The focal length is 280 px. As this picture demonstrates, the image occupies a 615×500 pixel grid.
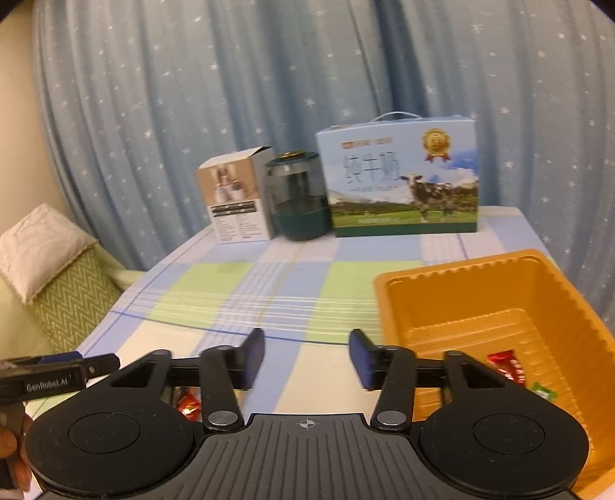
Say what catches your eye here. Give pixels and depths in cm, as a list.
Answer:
- red wrapped snack [507,367]: 21.2 cm
- small red candy [188,404]: 26.2 cm
- milk carton [404,181]: 46.4 cm

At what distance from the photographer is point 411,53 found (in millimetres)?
487

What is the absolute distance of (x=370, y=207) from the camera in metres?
0.508

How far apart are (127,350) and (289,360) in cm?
27.3

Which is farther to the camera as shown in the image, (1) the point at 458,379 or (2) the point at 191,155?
(2) the point at 191,155

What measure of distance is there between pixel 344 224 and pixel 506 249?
0.994 feet

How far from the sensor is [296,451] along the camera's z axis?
4.8 cm

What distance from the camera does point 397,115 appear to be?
46.8 cm

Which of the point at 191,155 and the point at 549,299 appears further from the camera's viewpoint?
the point at 191,155

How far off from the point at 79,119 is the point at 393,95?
1281mm

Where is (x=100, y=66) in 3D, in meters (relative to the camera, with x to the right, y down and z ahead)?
(-0.828, -0.807, 0.720)

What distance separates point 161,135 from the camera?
2.640ft

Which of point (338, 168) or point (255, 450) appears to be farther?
point (338, 168)

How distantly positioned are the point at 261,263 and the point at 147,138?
68.4cm

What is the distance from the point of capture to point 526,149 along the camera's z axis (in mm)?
498

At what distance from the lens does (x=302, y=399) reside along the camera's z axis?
27.2cm

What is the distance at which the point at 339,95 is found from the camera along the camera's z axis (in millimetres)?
546

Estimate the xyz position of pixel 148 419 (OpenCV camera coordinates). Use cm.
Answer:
(-3.6, 3.4, 5.1)
